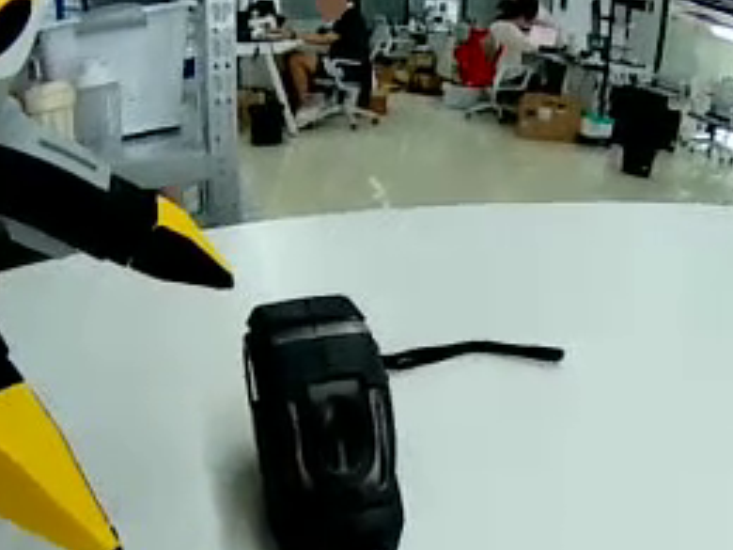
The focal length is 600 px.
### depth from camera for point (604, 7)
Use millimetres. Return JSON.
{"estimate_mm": 5075}

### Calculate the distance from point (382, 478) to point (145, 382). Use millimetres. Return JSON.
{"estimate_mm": 178}

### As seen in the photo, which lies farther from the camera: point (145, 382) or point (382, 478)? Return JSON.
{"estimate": "point (145, 382)"}

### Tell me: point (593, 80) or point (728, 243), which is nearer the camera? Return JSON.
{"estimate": "point (728, 243)"}

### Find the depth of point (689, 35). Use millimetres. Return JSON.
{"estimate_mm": 5100}

